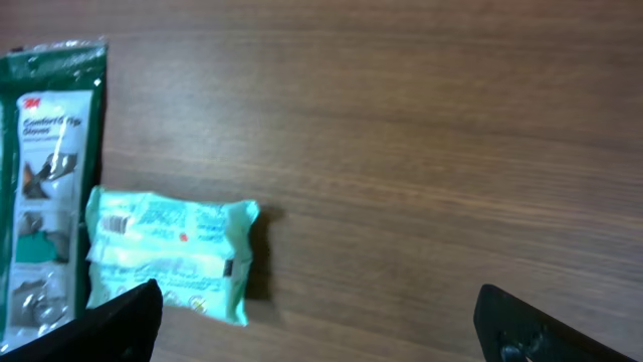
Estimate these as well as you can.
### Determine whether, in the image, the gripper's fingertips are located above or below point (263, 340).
above

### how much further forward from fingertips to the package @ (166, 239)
about 4.0 in

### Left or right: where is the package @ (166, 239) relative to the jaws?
left

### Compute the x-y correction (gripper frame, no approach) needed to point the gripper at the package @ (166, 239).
left 3.9 in and down 2.0 in

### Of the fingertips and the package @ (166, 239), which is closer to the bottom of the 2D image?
the fingertips

